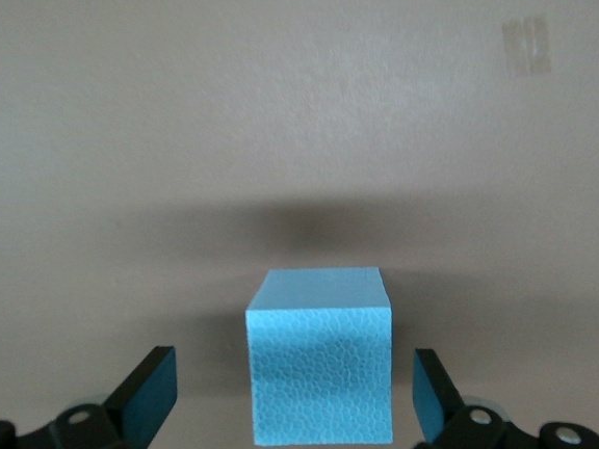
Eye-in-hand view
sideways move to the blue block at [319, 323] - right by 10 mm
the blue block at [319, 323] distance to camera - 165 mm
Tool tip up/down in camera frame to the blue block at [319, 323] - up
